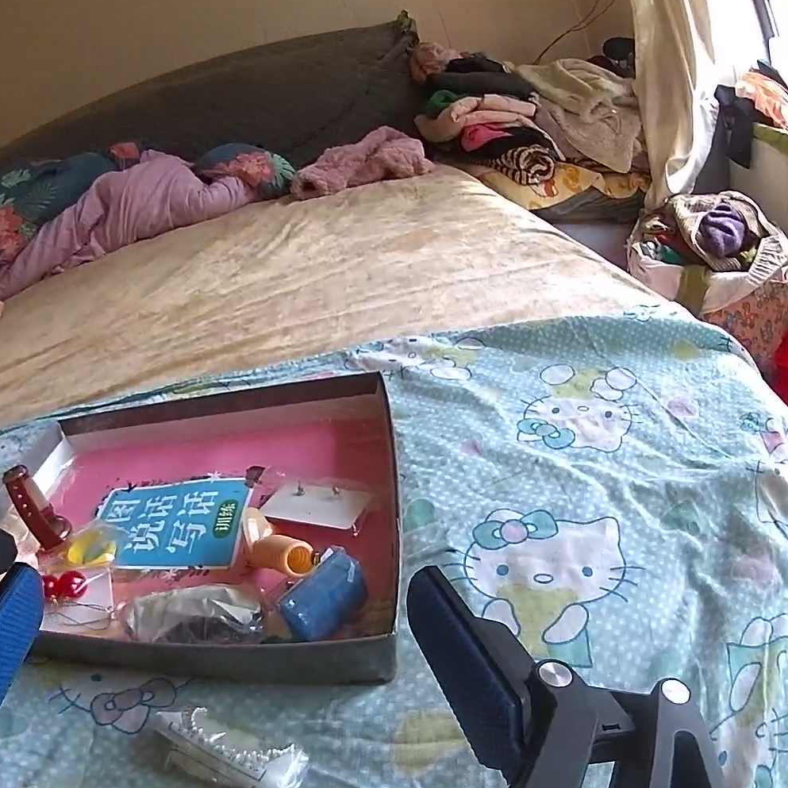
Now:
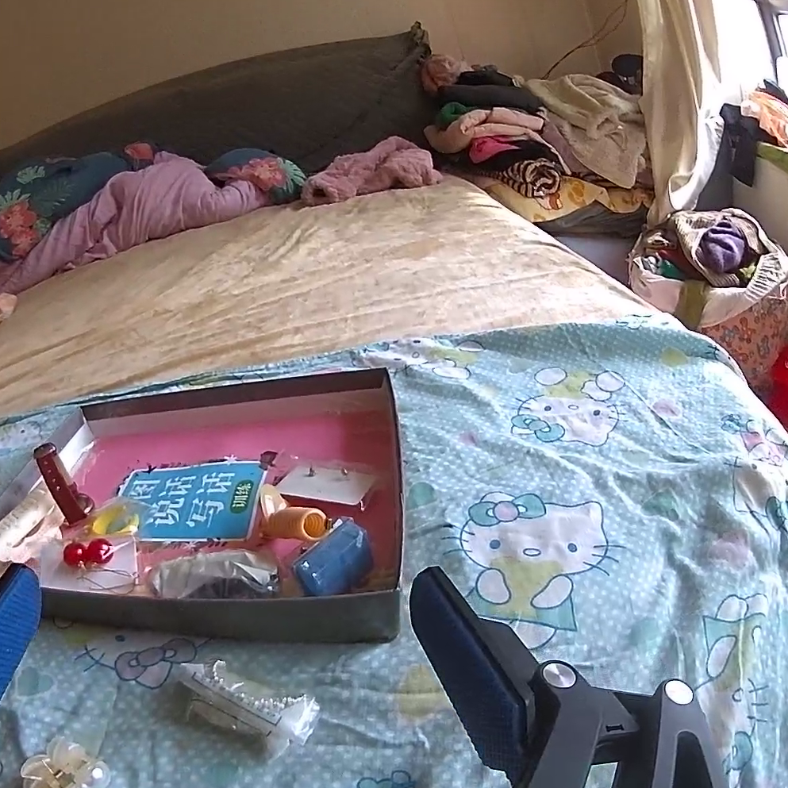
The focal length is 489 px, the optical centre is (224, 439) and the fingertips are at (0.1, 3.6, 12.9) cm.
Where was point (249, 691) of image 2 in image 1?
[231, 743]
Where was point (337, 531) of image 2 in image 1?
[326, 564]
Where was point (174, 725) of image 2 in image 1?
[153, 774]
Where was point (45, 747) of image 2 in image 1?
out of view
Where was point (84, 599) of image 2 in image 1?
[56, 638]
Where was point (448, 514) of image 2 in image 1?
[451, 536]
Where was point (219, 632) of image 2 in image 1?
[200, 672]
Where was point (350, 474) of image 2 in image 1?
[342, 493]
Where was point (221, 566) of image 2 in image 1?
[199, 605]
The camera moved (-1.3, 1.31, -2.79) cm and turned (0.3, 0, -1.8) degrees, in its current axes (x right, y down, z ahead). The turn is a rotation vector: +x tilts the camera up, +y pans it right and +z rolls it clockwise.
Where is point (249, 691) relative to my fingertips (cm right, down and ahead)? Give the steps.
Same point in image 1: (231, 743)
Lens distortion: too large to triangulate
Depth ≈ 20.9 cm
Right of the camera ≈ 1.2 cm
Down from the camera ≈ 11.9 cm
From the fingertips = (right, down, depth) − fingertips = (1.2, 11.9, 20.9) − (0.1, 3.6, 12.9) = (1.1, 8.3, 8.0) cm
Between the fingers? no
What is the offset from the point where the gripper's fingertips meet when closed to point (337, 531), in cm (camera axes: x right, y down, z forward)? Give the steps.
Same point in image 1: (326, 564)
Lens distortion: small
With the camera's turn undone = (326, 564) rotated by (-0.3, 0, 1.8) degrees = (322, 570)
Shift in y = 570 − 531 = 39 px
Pixels from centre = 570 − 439 = 131 px
Depth = (focal length × move down − pixels from centre × move ahead) ÷ shift = (489 × 1.31 − 131 × (-2.79)) ÷ 39 = (640.59 − (-365.49)) ÷ 39 = 1006.08 ÷ 39 = 25.8 cm
Right of the camera ≈ 6.2 cm
Down from the camera ≈ 5.0 cm
From the fingertips = (right, down, depth) − fingertips = (6.2, 5.0, 25.8) − (0.1, 3.6, 12.9) = (6.1, 1.4, 12.9) cm
Between the fingers? no
